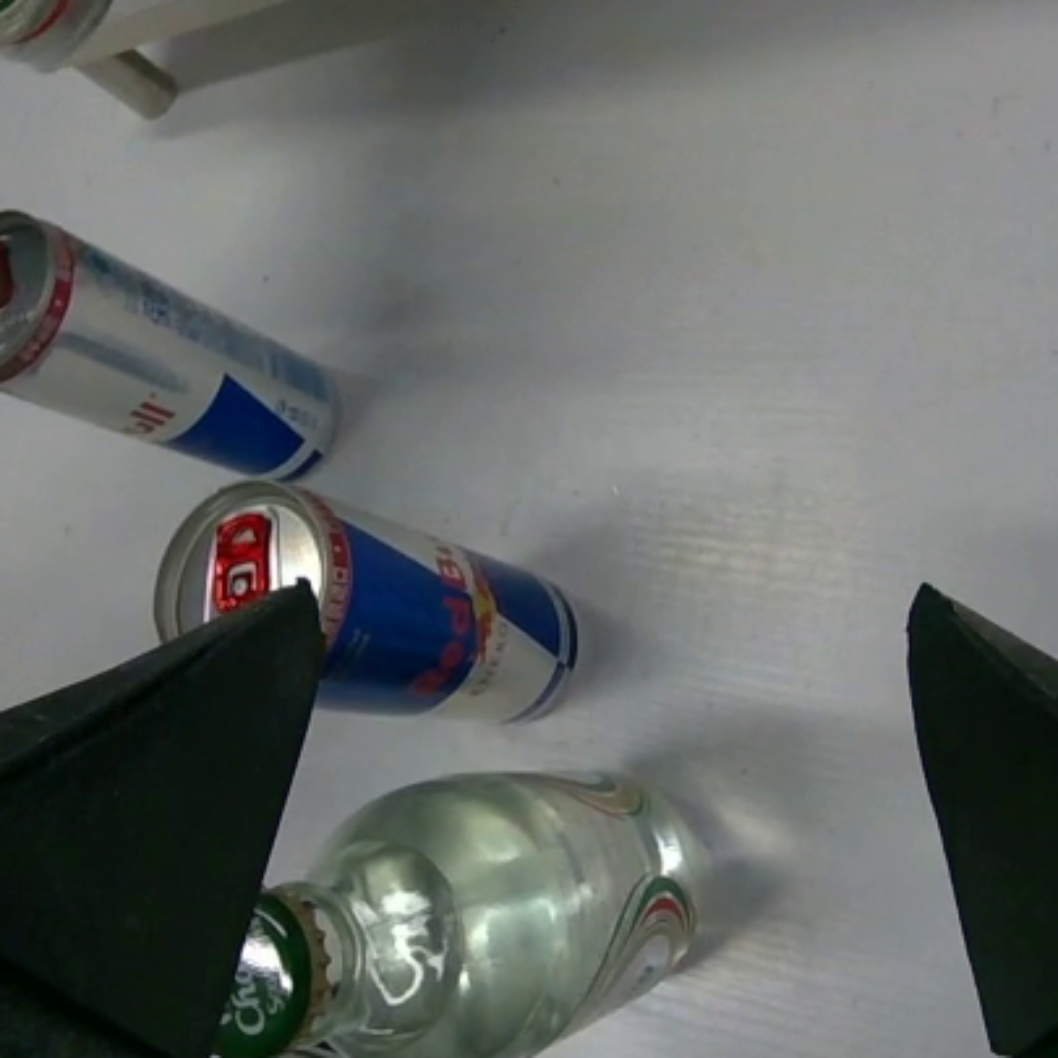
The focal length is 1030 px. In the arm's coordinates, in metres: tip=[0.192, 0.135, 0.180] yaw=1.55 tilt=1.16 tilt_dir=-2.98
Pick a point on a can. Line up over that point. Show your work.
Can: pixel (45, 320)
Where the gripper would land: (862, 686)
Offset right in the picture ~ -0.199 m
Offset up in the picture ~ 0.098 m
Picture right, in the arm's axes = (cos(yaw), sin(yaw)) = (cos(1.55), sin(1.55)) = (0.021, 1.000)
Picture up, in the arm's axes = (-sin(yaw), cos(yaw)) = (-1.000, 0.021)
Move = offset right * picture right + offset up * picture up = -0.199 * (0.021, 1.000) + 0.098 * (-1.000, 0.021) = (-0.102, -0.197) m
New position = tip + move = (0.192, 0.135) + (-0.102, -0.197) = (0.090, -0.062) m
Length of the move = sqrt((-0.102)**2 + (-0.197)**2) = 0.222 m
Lined up before moving (within 0.02 m)? 0.222 >= 0.02, so no
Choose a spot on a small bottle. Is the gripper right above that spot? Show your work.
Small bottle: pixel (487, 913)
Where the gripper would land: (862, 686)
Offset right in the picture ~ -0.051 m
Offset up in the picture ~ -0.050 m
Picture right, in the arm's axes = (cos(yaw), sin(yaw)) = (cos(1.55), sin(1.55)) = (0.021, 1.000)
Picture up, in the arm's axes = (-sin(yaw), cos(yaw)) = (-1.000, 0.021)
Move = offset right * picture right + offset up * picture up = -0.051 * (0.021, 1.000) + (-0.050) * (-1.000, 0.021) = (0.049, -0.052) m
New position = tip + move = (0.192, 0.135) + (0.049, -0.052) = (0.241, 0.083) m
Length of the move = sqrt(0.049**2 + (-0.052)**2) = 0.071 m
Lined up (within 0.02 m)? 0.071 >= 0.02, so no
